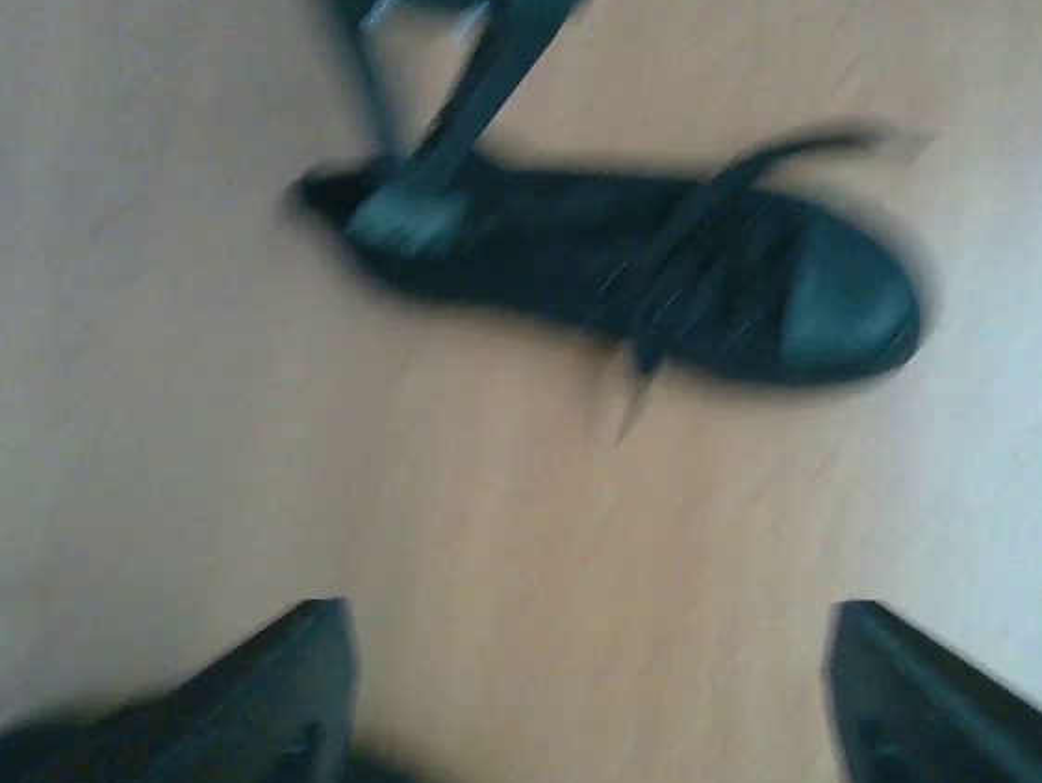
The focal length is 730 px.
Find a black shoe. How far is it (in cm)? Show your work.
Location: (735, 281)
Endpoints: (390, 286), (890, 254)
Size in pixels = sqrt((890 - 390)**2 + (286 - 254)**2) = 501 px
True size ~ 19.7 cm
Distance from the camera = focal length * true size / size in pixels = 730 * 19.7 / 501 = 28.7 cm
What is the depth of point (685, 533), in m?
0.311
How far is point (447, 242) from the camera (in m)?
0.284
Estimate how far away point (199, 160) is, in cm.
36.7
